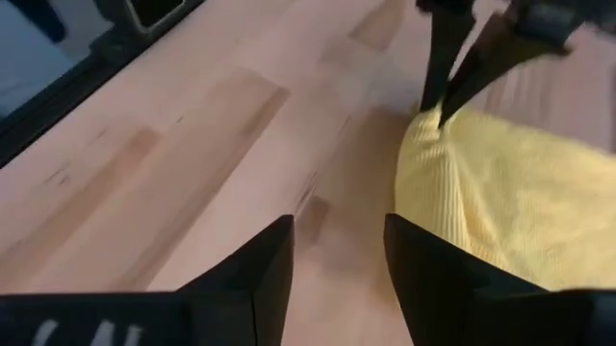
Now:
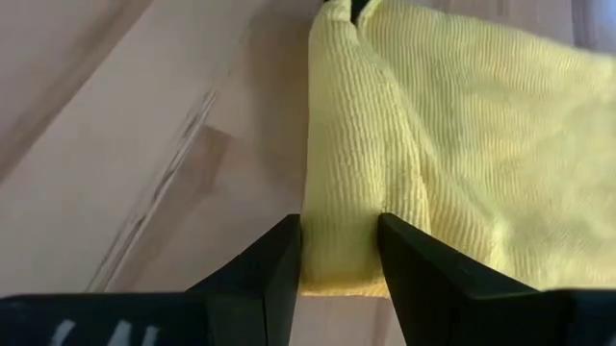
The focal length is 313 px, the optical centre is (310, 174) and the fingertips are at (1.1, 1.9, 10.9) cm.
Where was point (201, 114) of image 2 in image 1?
[311, 187]
